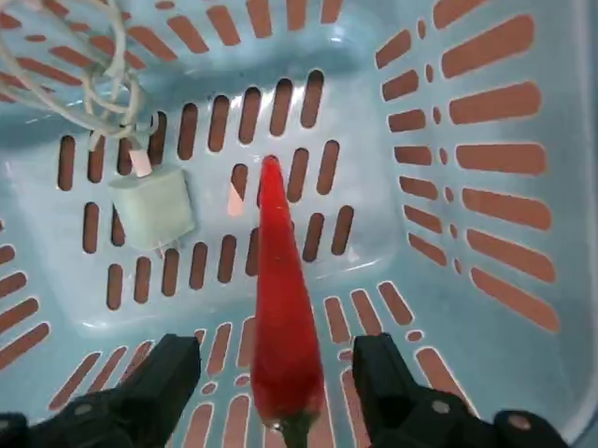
Distance, point (330,176) to the charger at pixel (151,207) (meters)? 0.121 metres
Is the charger at pixel (151,207) located more distant from the camera compared to point (494,55)? Yes
Could you estimate how far point (289,24) is from the camera (meters)? 0.205 metres
Can you estimate how far point (290,111) is from point (478,184) (meters)? 0.141 metres
